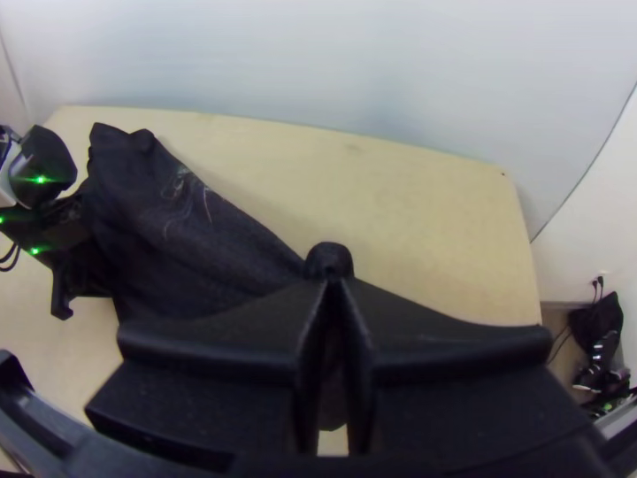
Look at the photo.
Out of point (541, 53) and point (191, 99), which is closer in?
Point (541, 53).
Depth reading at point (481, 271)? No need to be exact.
Roughly 0.38 m.
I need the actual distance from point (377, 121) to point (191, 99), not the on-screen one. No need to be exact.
Roughly 0.42 m.
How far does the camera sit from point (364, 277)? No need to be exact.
Roughly 0.37 m.
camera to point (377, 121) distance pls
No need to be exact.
Roughly 0.57 m.
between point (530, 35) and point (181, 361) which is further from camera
Point (530, 35).
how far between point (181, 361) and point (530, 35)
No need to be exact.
Roughly 0.60 m.
